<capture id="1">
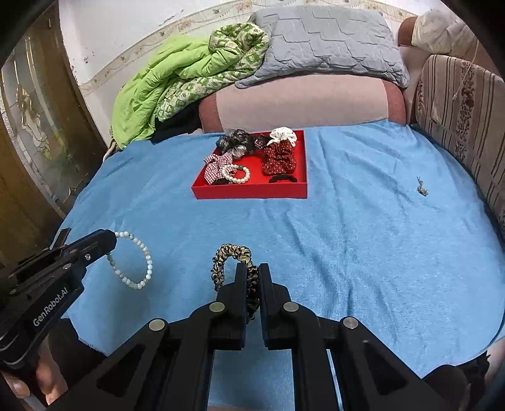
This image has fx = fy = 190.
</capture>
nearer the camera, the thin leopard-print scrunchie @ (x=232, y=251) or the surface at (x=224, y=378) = the thin leopard-print scrunchie @ (x=232, y=251)
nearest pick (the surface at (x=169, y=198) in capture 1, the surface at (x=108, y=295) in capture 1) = the surface at (x=108, y=295) in capture 1
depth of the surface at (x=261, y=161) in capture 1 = 461 millimeters
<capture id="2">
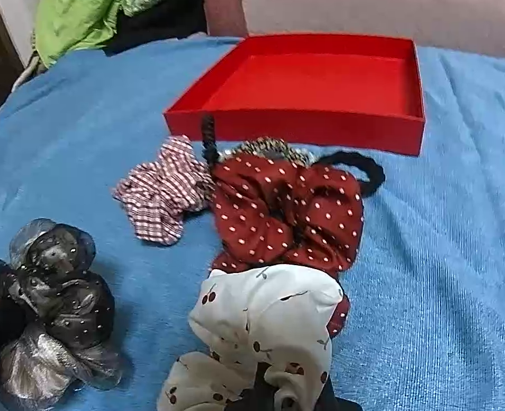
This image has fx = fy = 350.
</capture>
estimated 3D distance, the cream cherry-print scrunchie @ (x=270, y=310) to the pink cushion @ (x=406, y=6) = 601 millimeters
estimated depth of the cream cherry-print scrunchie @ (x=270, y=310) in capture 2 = 104 millimeters
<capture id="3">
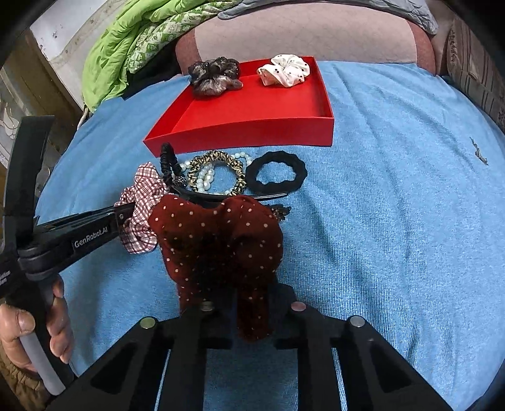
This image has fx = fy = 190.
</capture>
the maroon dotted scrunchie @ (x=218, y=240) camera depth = 95 millimeters
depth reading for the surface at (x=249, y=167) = 179 millimeters
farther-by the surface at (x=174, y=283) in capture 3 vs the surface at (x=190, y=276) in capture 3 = 47 millimeters
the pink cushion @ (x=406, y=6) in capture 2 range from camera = 489 millimeters
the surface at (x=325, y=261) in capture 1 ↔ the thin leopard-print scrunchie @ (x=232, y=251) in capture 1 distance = 165 millimeters
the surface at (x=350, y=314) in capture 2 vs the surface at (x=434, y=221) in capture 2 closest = the surface at (x=350, y=314) in capture 2
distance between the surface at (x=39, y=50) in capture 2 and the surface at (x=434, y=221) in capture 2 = 981 millimeters
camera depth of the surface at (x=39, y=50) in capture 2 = 736 millimeters
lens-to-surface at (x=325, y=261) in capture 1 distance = 253 millimeters
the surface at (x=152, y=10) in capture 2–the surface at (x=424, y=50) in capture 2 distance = 551 millimeters
